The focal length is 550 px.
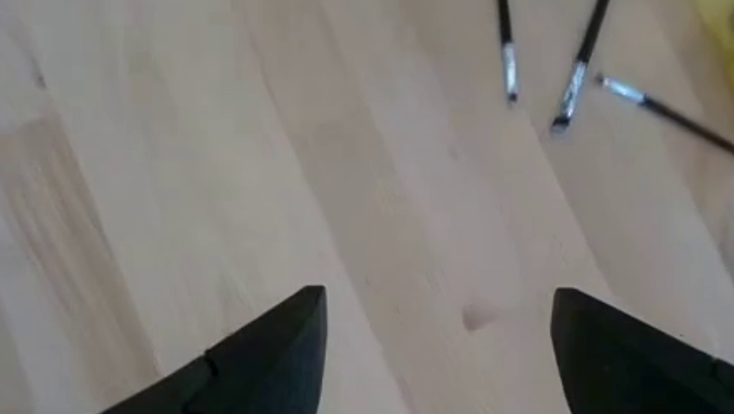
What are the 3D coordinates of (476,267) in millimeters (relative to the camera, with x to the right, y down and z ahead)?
(59, 33, 292)

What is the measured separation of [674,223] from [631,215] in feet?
0.109

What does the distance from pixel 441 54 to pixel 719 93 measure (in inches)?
8.55

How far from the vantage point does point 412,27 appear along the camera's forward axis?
1.042 feet

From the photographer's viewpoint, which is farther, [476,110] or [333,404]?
[476,110]

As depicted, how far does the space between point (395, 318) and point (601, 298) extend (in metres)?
0.127

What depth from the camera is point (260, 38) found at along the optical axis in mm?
289

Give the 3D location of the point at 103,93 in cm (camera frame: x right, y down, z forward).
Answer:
(-12.2, -5.2, 26.0)

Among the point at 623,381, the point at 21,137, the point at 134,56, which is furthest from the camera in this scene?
the point at 134,56

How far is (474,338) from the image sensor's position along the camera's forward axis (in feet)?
0.924

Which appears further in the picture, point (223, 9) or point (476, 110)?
point (476, 110)

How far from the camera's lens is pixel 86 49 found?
26.3 cm

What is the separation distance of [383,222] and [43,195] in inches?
6.09

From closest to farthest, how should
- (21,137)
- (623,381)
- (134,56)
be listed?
(623,381) → (21,137) → (134,56)

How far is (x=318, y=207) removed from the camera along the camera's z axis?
0.276 m

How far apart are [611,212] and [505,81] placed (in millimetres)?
102

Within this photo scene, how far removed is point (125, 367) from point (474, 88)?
9.08 inches

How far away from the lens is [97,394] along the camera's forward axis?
230 millimetres

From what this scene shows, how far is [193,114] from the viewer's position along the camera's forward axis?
0.270m

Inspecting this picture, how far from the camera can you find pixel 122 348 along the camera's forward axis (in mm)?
236

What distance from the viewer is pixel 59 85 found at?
0.256 m

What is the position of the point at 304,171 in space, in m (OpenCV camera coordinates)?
(-0.031, -0.018, 0.278)

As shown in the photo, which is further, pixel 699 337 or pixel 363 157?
pixel 699 337
